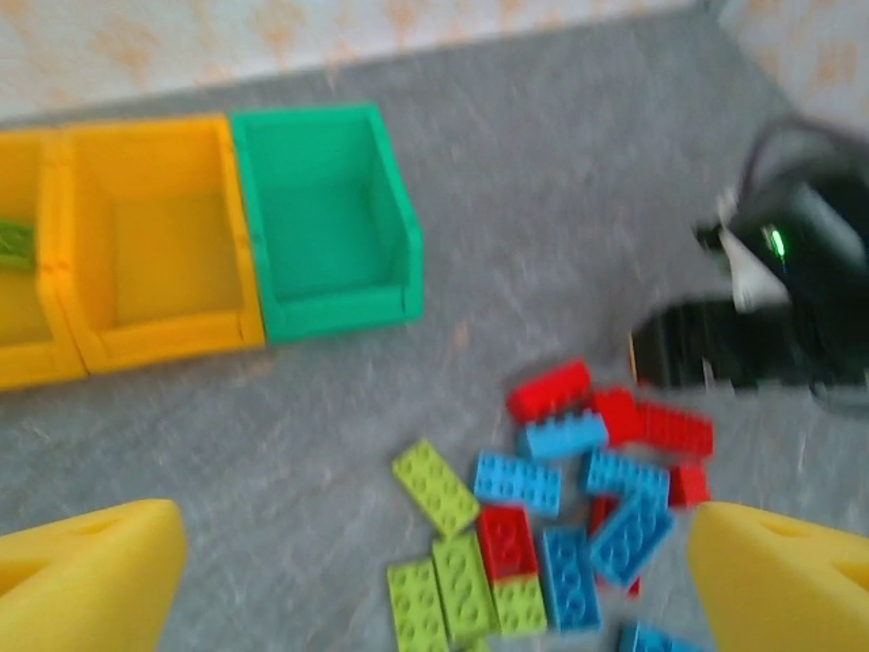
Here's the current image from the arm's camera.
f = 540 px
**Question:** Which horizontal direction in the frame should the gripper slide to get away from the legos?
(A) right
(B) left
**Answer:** B

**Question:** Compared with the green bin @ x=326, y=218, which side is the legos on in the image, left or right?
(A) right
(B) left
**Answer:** A

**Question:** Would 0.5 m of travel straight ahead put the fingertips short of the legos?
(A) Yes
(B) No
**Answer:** B

